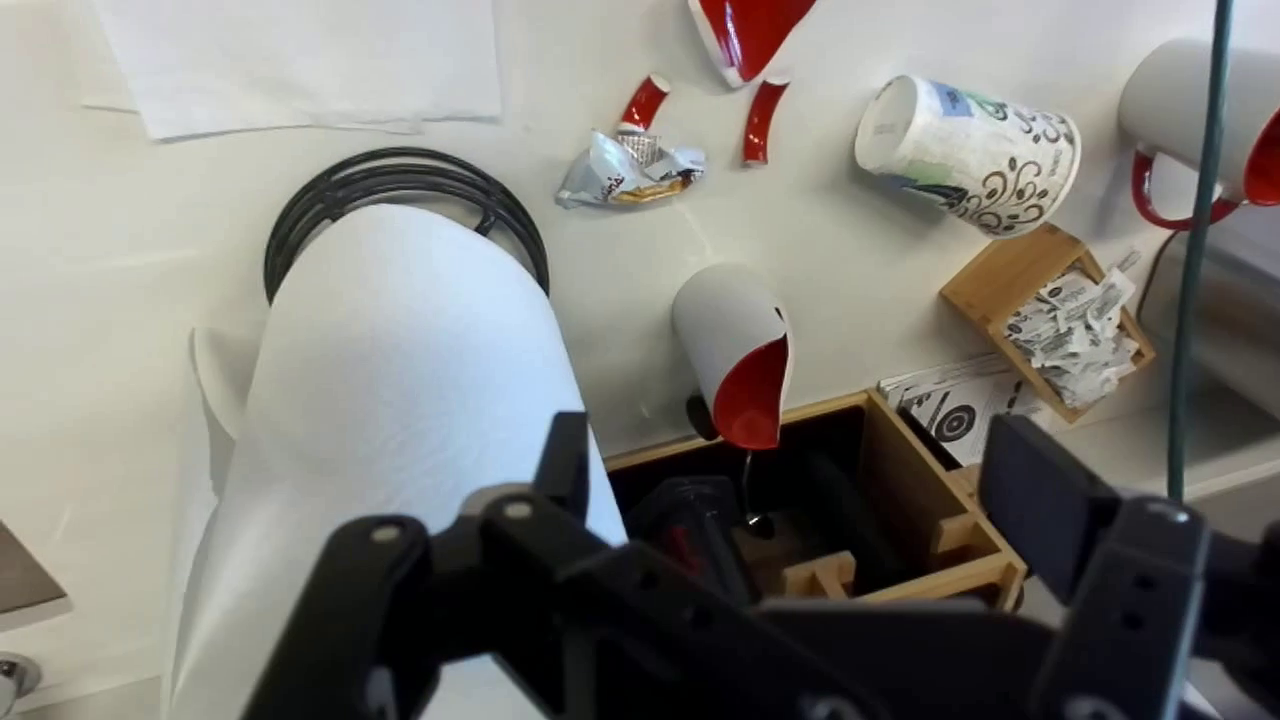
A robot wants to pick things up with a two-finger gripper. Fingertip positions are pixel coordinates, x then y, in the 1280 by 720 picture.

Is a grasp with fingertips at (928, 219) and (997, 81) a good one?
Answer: Yes

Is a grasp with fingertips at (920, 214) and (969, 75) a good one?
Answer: Yes

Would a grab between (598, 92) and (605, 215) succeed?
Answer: Yes

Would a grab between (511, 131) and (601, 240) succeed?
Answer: No

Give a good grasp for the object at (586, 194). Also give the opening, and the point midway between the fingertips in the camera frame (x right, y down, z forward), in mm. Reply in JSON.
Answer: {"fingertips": [[619, 209], [643, 112]], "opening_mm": 60, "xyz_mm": [-9, -120, 438]}

